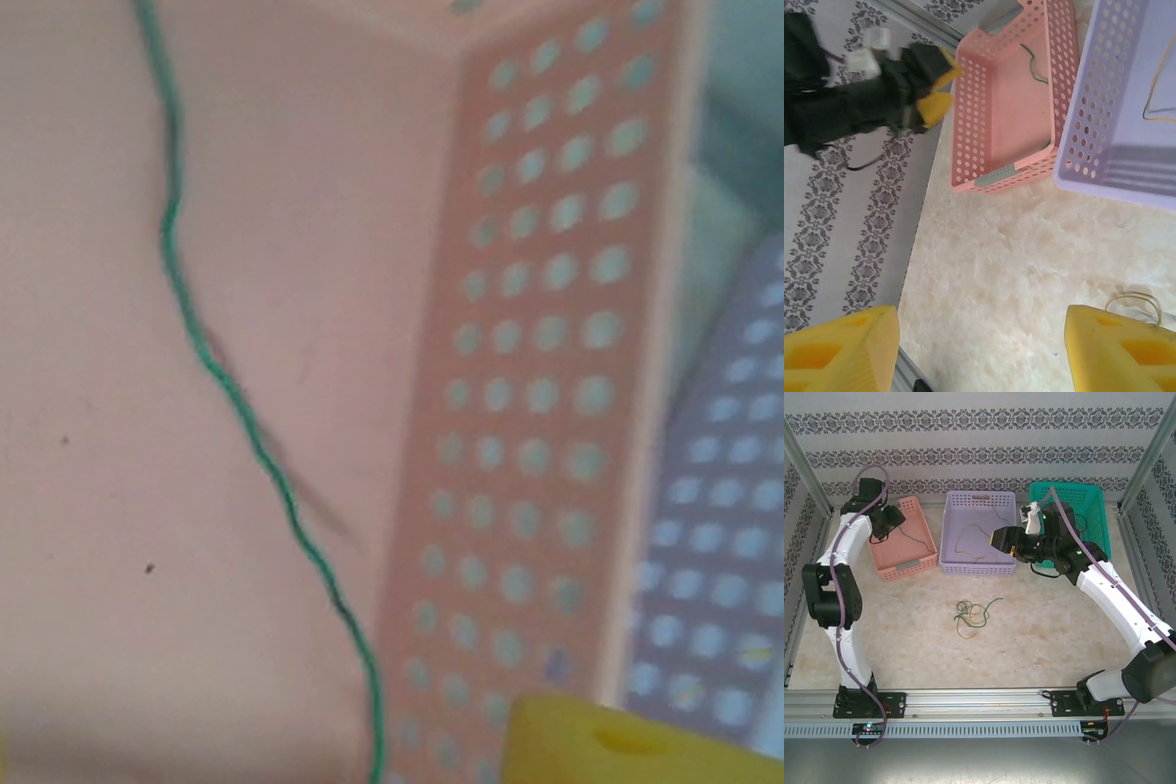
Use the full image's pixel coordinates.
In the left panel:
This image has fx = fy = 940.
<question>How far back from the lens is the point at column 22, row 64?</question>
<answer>About 21.4 centimeters from the camera.</answer>
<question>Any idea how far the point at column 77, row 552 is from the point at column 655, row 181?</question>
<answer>Somewhere around 15.8 centimeters.</answer>
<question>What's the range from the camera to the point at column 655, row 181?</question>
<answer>That's 21.3 centimeters.</answer>
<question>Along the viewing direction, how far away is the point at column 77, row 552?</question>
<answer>21.9 centimeters, roughly.</answer>
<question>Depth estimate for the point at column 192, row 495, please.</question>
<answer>Approximately 23.5 centimeters.</answer>
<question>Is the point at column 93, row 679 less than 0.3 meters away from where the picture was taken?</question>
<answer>yep</answer>
